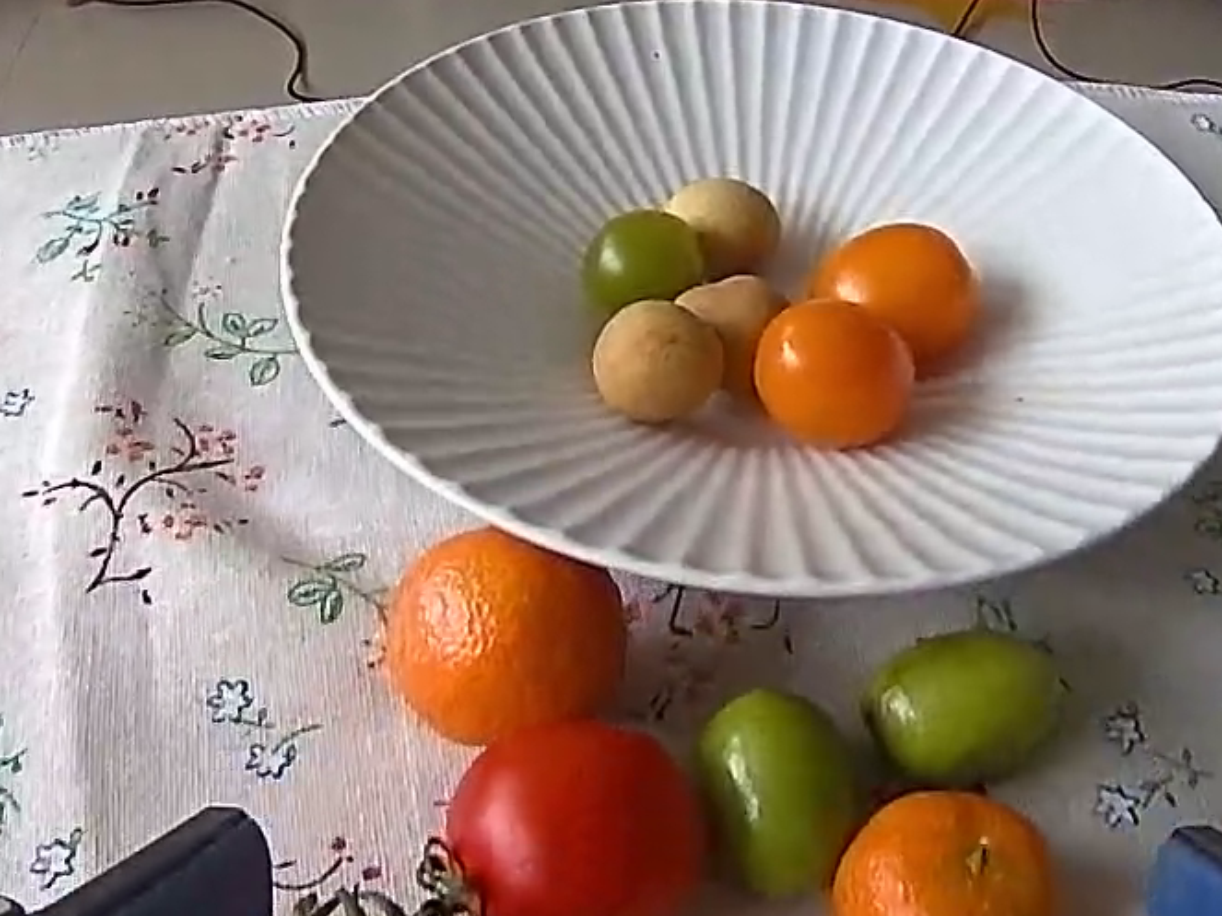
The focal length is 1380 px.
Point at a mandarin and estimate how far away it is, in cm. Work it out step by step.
Position in the image: (942, 898)
Edge pixels: (830, 913), (1058, 894)
Apparent size = √((1058 - 830)² + (913 - 894)²) = 229 px
True size ≈ 3.5 cm
Distance = focal length · true size / apparent size = 1380 · 3.5 / 229 = 21.1 cm
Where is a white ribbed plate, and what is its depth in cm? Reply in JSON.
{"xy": [939, 120], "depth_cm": 34.2}
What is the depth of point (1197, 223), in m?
0.298
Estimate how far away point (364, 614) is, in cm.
25.4
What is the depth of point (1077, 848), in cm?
23.2
